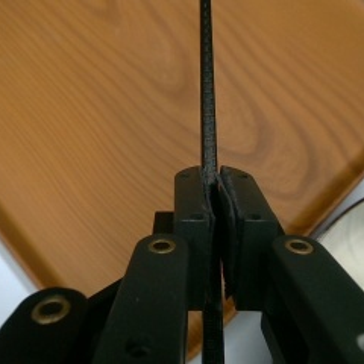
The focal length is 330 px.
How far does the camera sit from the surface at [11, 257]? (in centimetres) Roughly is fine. 16 centimetres.
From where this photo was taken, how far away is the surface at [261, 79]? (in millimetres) 192 millimetres.
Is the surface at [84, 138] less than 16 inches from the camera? Yep.
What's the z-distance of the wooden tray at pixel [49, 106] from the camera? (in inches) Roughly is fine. 7 inches.
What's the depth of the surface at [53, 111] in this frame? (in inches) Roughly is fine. 7 inches.
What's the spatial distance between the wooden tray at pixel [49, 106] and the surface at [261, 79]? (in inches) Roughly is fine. 5 inches.
